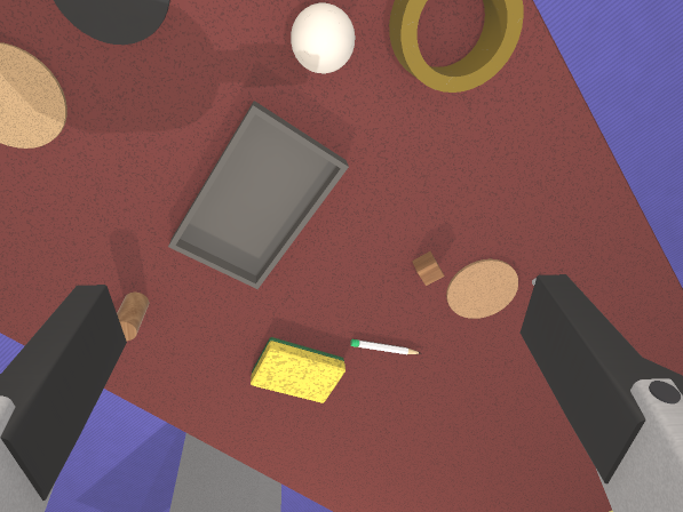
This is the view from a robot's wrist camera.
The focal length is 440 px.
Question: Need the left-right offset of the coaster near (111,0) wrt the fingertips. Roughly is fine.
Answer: Left: 7in

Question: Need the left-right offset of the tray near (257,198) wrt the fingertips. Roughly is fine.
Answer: Left: 3in

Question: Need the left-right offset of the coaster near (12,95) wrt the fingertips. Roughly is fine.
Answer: Left: 11in

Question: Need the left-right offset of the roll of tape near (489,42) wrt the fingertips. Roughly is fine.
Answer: Right: 6in

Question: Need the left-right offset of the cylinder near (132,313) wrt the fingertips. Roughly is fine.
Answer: Left: 8in

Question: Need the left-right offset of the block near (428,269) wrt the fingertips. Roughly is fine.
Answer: Right: 5in

